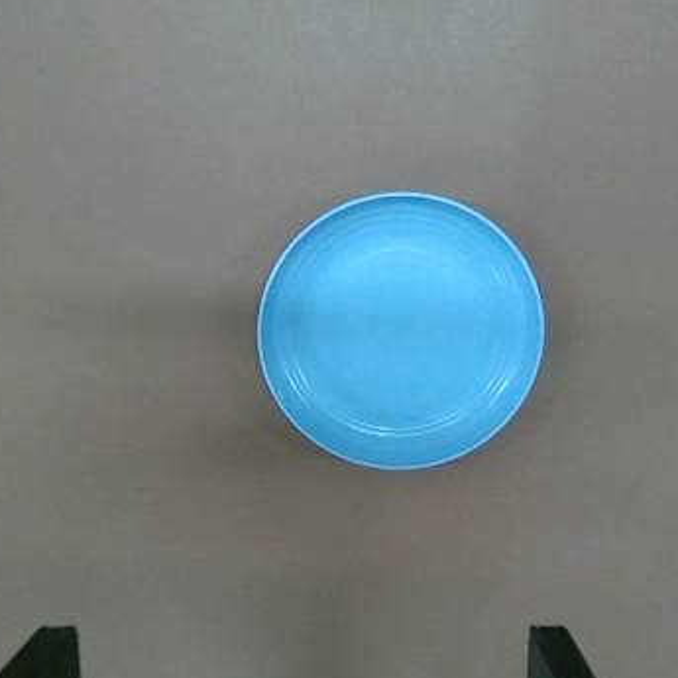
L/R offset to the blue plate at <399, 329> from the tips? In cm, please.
I need to move sideways to line up with the blue plate at <399, 329>, and the move is 4.2 cm to the right.
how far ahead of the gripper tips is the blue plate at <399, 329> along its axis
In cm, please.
Moving straight along its axis, the tool tip reaches the level of the blue plate at <399, 329> after 38.2 cm.
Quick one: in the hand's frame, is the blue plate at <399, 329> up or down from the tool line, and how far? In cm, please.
The gripper's vertical error to the blue plate at <399, 329>, expressed in its own frame, is 4.7 cm up.
